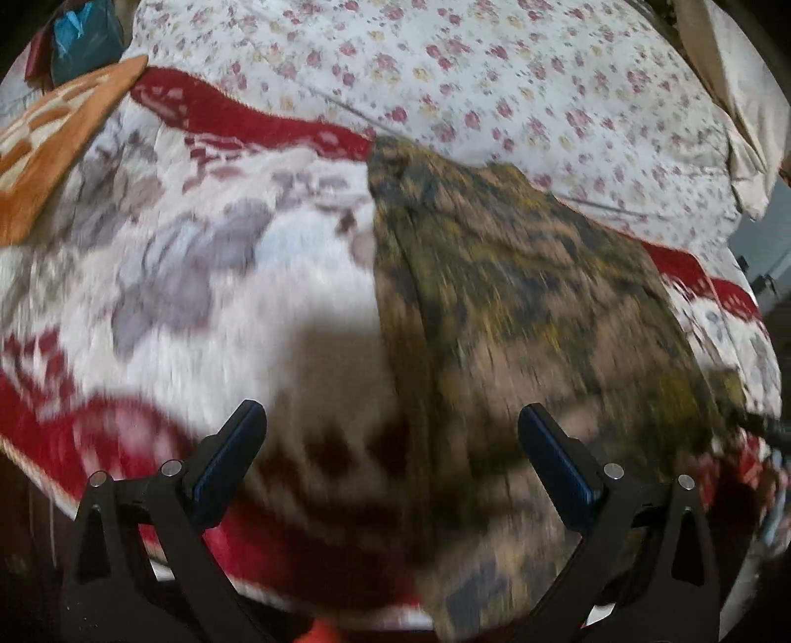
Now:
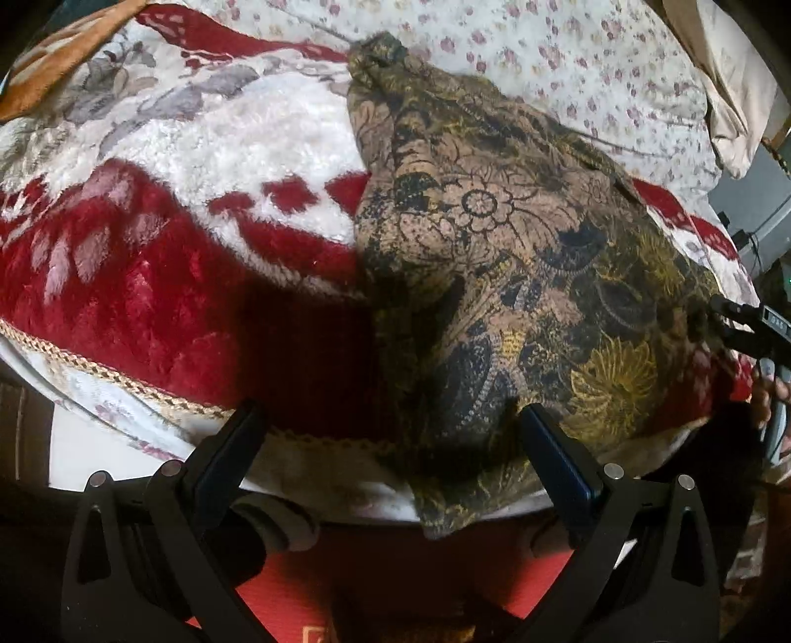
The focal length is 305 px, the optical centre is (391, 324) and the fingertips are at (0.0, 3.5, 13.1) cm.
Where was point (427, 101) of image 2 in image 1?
[461, 272]
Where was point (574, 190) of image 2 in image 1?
[602, 355]
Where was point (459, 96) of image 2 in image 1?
[494, 243]
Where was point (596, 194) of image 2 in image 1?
[624, 337]
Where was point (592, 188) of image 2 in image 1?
[620, 333]
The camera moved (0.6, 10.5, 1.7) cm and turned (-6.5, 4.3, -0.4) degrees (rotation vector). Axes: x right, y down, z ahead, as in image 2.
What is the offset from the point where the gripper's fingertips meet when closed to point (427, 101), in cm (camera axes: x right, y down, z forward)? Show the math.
Match in image 1: (461, 272)
Lens distortion: too large to triangulate
Depth by eye: about 17.1 cm
Right of the camera: about 2.5 cm
Down from the camera: about -15.6 cm
From the fingertips = (right, down, depth) - fingertips = (2.5, -15.6, 17.1) - (0.0, 3.5, 13.1) = (2.5, -19.1, 4.0) cm
Is that point where the fingertips would close? no
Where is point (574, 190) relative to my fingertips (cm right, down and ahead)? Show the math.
Match in image 1: (602, 355)
Lens distortion: too large to triangulate
Depth by eye: about 18.8 cm
Right of the camera: about 14.1 cm
Down from the camera: about -10.3 cm
From the fingertips = (right, down, depth) - fingertips = (14.1, -10.3, 18.8) - (0.0, 3.5, 13.1) = (14.1, -13.8, 5.7) cm
Is that point where the fingertips would close? no
